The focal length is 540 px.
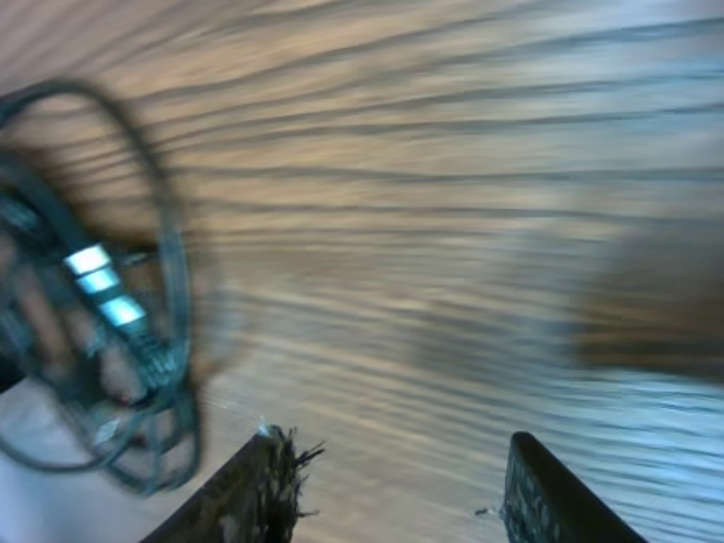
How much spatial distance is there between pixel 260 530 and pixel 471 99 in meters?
0.080

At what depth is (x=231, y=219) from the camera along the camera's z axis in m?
0.156

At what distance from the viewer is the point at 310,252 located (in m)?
0.140

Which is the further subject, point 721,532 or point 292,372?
point 292,372

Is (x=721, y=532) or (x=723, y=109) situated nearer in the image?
(x=723, y=109)

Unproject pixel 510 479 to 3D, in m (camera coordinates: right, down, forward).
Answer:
(0.026, 0.036, 0.090)

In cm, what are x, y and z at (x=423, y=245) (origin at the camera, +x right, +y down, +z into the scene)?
(1.4, -0.6, 11.7)

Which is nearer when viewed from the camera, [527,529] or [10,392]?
[527,529]

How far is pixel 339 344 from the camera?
5.79 inches

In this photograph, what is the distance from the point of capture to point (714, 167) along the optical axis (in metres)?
0.076

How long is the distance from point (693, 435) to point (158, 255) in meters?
0.164

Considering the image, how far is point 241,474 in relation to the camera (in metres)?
0.076

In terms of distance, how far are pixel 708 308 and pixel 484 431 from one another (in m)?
0.060

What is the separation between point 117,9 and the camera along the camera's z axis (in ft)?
0.495

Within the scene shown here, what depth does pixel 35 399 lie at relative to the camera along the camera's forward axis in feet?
1.139

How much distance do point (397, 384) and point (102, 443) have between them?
0.644 ft

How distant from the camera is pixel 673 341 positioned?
0.296ft
